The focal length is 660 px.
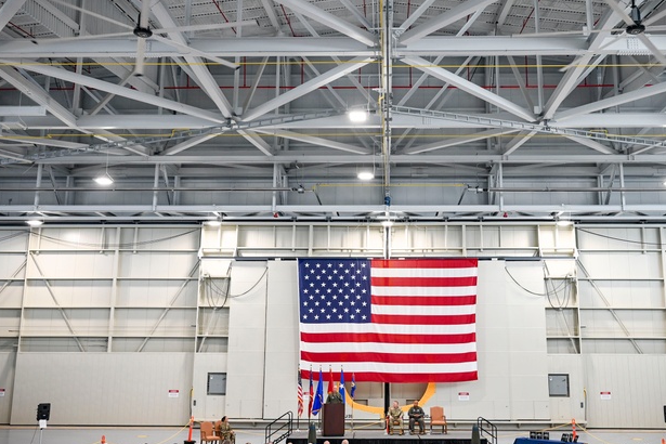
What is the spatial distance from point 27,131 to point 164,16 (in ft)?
43.9

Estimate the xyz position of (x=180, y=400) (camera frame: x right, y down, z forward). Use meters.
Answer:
(-5.76, 6.75, 25.62)

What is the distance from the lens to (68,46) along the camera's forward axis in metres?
12.8

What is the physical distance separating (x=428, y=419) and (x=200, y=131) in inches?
526

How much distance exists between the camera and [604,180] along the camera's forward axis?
25240mm

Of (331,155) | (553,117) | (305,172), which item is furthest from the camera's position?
(305,172)

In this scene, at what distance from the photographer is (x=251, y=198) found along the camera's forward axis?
2629cm

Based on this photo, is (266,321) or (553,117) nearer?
(553,117)

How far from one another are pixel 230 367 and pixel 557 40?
57.2 feet

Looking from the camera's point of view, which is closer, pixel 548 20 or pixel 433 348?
pixel 548 20

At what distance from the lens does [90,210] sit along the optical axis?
24826 millimetres

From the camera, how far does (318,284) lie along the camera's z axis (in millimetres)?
24560

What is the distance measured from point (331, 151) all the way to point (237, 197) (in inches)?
195

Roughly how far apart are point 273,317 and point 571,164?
13.0 meters

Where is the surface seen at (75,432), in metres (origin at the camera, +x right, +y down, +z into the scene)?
(-9.16, 7.50, 24.33)

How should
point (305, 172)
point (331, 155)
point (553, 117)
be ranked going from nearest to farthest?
1. point (553, 117)
2. point (331, 155)
3. point (305, 172)

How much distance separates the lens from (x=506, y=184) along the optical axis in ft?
83.2

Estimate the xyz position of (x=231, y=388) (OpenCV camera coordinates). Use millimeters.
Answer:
(-3734, 6137, 24836)

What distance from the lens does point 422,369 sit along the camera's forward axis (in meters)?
24.0

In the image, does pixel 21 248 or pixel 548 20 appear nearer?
pixel 548 20

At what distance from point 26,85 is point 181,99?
27.3ft

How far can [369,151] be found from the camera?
21.8m

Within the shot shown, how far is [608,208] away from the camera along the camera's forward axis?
77.8ft
